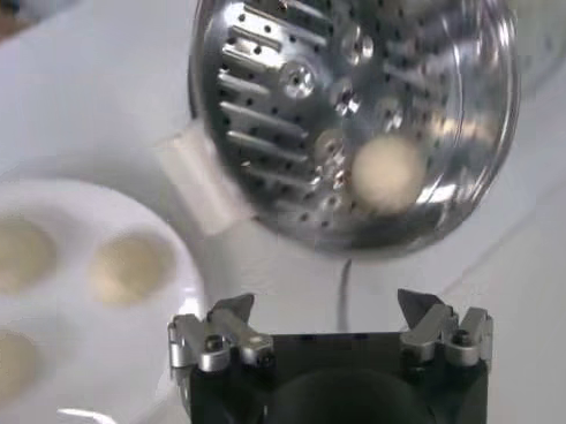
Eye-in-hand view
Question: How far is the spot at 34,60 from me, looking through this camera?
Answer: That's 44.9 cm.

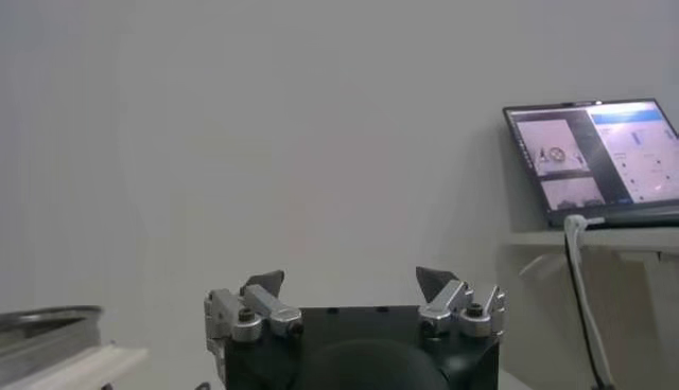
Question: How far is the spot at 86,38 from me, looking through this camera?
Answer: That's 60.7 cm.

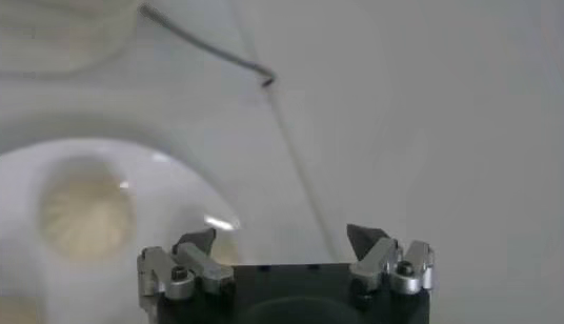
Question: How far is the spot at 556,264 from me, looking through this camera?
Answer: That's 35.8 cm.

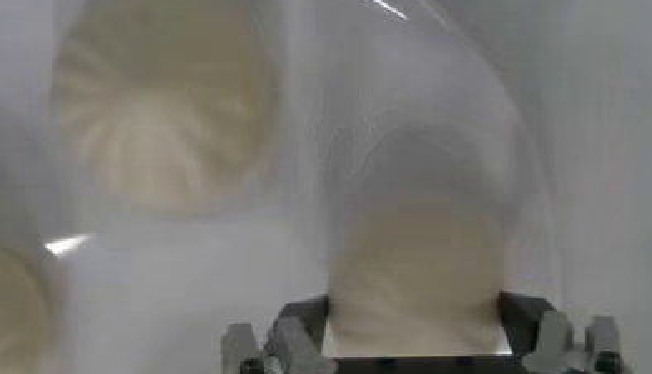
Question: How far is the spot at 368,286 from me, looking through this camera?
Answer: That's 23.3 cm.

